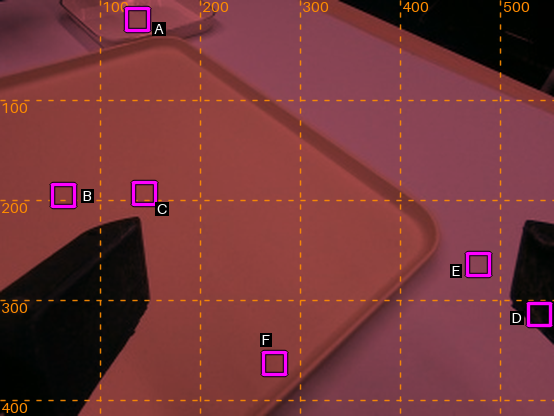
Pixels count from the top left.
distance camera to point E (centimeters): 25
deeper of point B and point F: point B
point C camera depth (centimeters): 28
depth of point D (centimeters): 8
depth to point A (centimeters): 50
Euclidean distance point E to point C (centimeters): 24
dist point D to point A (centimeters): 55
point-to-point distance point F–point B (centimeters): 19
